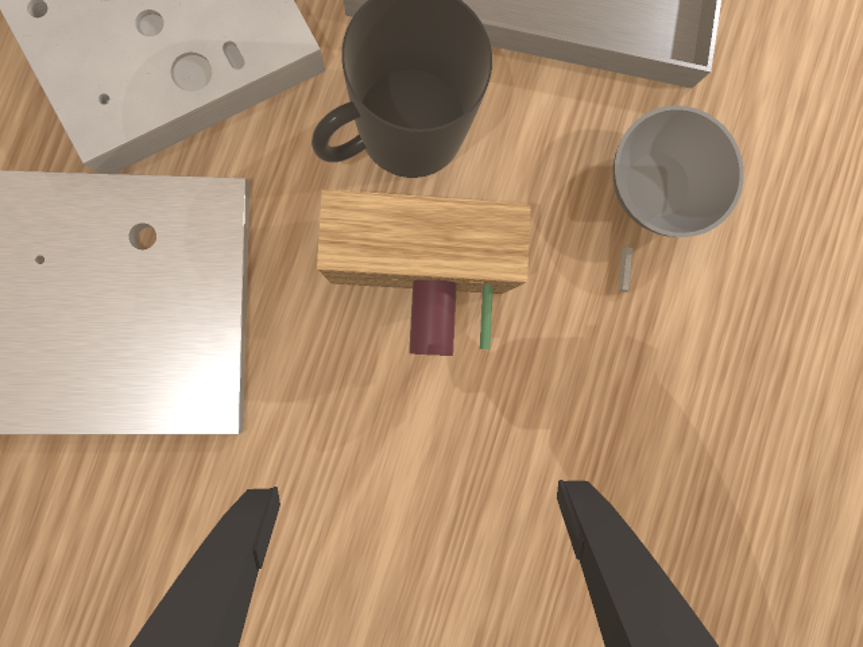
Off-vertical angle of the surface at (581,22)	90°
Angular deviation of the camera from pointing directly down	5°
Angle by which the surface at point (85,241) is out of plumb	90°
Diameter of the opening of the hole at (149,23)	0.02 metres
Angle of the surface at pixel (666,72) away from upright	0°
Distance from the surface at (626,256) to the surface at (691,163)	0.08 metres
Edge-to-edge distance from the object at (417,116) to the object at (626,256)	0.13 metres
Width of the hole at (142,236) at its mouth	0.02 metres
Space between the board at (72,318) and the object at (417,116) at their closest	0.06 metres
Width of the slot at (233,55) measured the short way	0.01 metres
